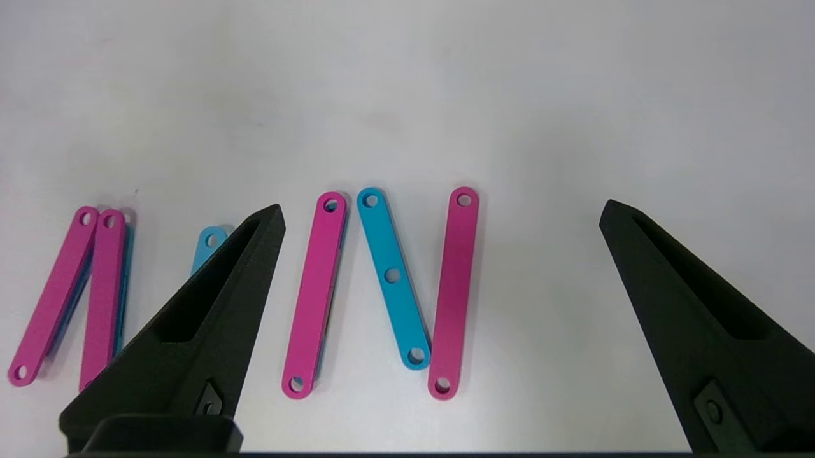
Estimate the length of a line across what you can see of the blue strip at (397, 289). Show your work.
Physical span ~ 11.6 cm
Edge pixels: (368, 188), (420, 368)
Span in the image = sqrt((420 - 368)**2 + (368 - 188)**2) = 187 px
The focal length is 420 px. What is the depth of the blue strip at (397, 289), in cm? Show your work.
Depth = focal length * physical span / span in the image = 420 * 11.6 / 187 = 26.1 cm
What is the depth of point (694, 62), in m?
0.254
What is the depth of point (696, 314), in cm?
8.4
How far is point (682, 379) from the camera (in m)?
0.090
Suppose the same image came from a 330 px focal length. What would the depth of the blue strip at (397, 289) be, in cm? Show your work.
Depth = focal length * physical span / span in the image = 330 * 11.6 / 187 = 20.5 cm
